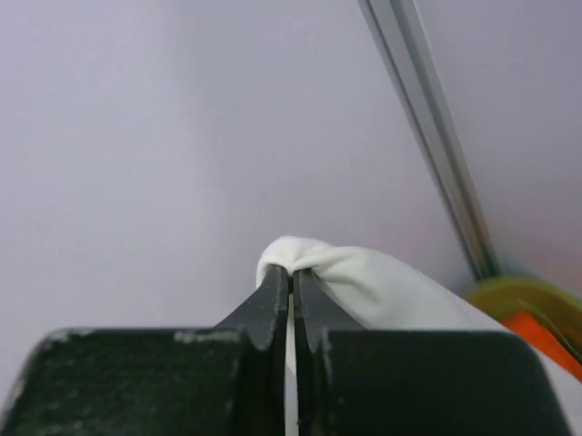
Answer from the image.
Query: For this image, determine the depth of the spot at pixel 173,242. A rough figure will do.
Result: 34 cm
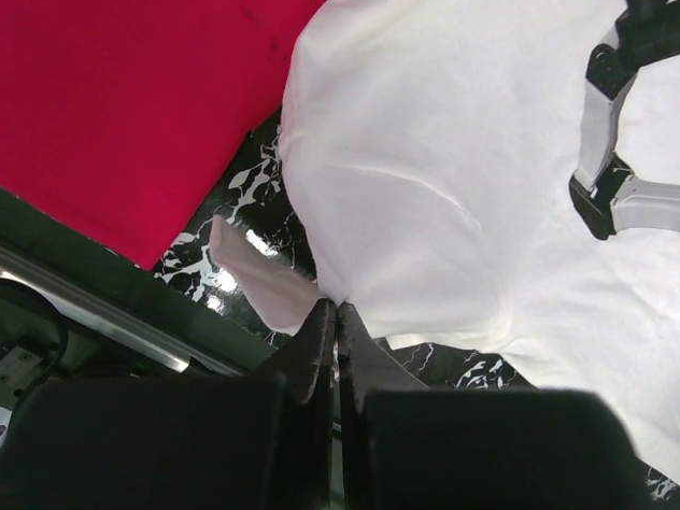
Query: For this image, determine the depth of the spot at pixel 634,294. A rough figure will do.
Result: 37 cm
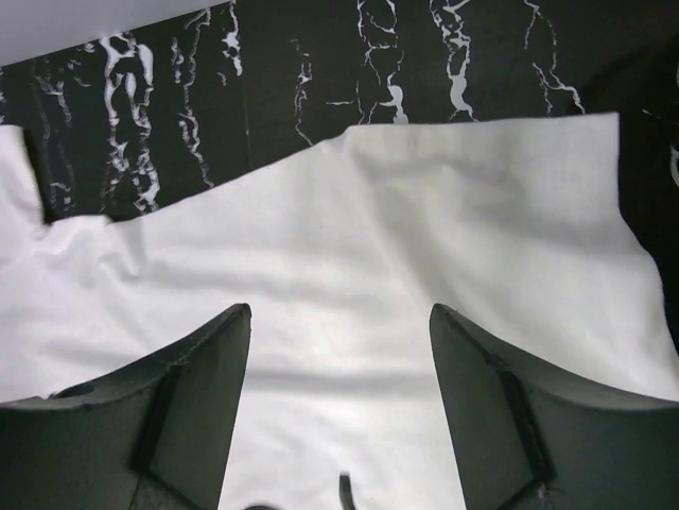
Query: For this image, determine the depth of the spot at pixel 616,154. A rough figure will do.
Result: 20 cm
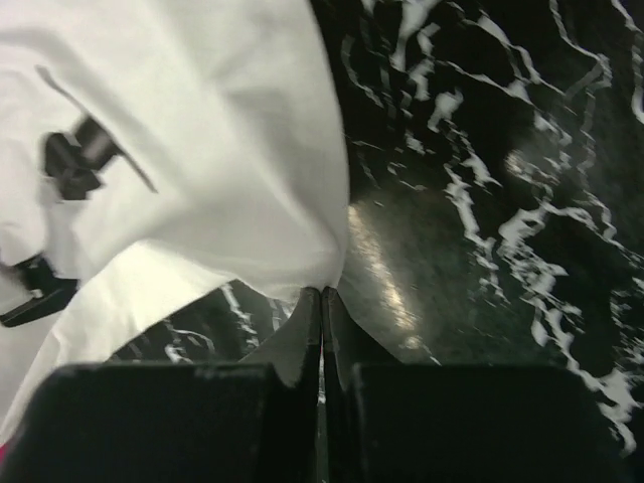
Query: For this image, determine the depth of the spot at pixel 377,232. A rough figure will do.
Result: 25 cm
